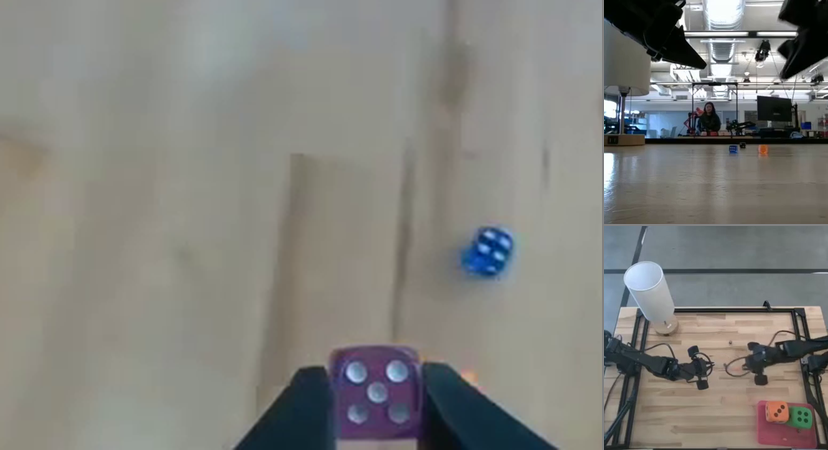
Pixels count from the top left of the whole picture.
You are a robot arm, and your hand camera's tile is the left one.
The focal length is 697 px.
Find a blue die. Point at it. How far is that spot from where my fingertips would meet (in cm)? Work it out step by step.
Where the fingertips would meet: pixel (389, 407), depth ~ 10.9 cm
Blue die: pixel (488, 252), depth ~ 24.6 cm
Forward = object depth - fingertip depth = 24.6 - 10.9 = 13.7 cm
Right of the fingertips ~ 4.8 cm
Down from the fingertips ~ -3.2 cm
Straight-line distance = sqrt(forward**2 + right**2 + down**2) = sqrt(13.7**2 + 4.8**2 + (-3.2)**2) = 14.9 cm
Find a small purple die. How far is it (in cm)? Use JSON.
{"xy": [374, 393], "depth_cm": 10.4}
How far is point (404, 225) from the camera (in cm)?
25.9
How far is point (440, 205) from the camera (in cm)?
26.3
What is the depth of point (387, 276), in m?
0.252
